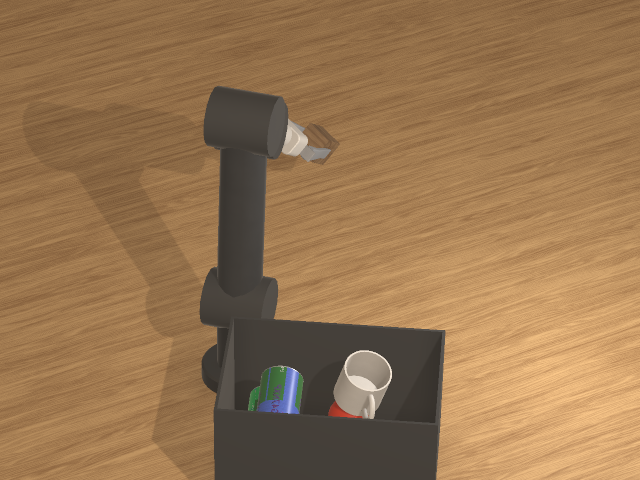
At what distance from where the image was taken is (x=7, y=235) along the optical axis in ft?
16.662

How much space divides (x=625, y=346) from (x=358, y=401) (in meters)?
0.662

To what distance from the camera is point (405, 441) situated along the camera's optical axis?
4.313 m

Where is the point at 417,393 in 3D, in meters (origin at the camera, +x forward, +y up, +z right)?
(4.578, -0.276, 0.175)

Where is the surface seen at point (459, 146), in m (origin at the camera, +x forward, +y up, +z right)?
(5.357, 0.196, 0.293)

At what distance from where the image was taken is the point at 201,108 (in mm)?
5461

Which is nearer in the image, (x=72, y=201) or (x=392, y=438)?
(x=392, y=438)

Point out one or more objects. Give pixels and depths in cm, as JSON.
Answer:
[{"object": "mug", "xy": [362, 383], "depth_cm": 448.0}]

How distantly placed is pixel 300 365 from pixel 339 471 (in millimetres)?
271

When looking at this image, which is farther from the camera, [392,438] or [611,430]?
[611,430]

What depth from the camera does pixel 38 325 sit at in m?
4.846

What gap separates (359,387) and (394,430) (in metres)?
0.119

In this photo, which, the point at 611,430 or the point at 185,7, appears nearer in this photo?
the point at 611,430

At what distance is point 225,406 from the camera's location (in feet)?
14.632

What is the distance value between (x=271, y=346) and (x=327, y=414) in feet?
0.593

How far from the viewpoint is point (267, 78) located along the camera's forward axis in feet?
18.245

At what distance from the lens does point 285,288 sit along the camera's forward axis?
16.243ft

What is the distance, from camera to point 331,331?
4.512 m
